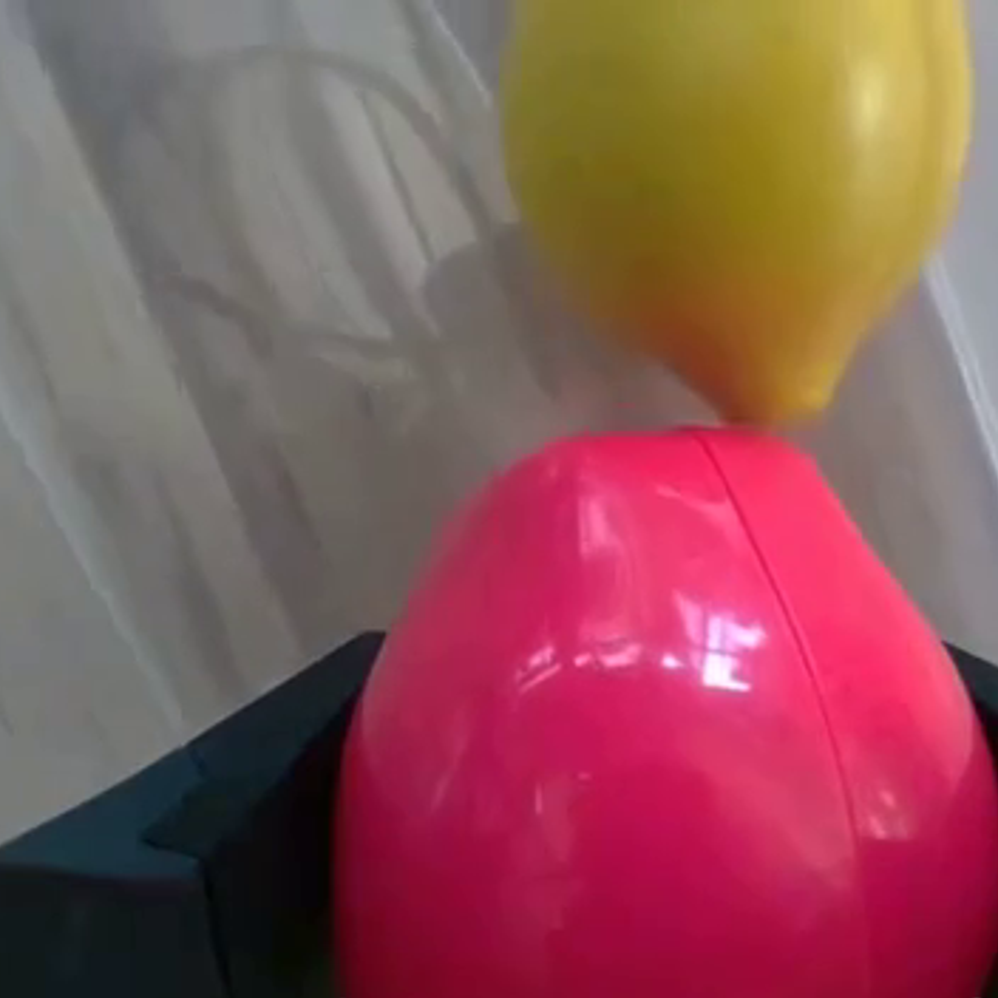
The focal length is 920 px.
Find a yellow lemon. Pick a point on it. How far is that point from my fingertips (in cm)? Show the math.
Where the fingertips would meet: at (642, 670), depth ≈ 10.9 cm
Yellow lemon: at (735, 129), depth ≈ 7.7 cm
Ahead = object depth − fingertip depth = 7.7 − 10.9 = -3.2 cm
Right of the fingertips ≈ 0.5 cm
Down from the fingertips ≈ -5.1 cm
Straight-line distance = √(ahead² + right² + down²) = √((-3.2)² + 0.5² + (-5.1)²) = 6.0 cm
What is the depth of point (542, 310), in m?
0.119
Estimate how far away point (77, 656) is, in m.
0.129
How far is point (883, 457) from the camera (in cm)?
12.3
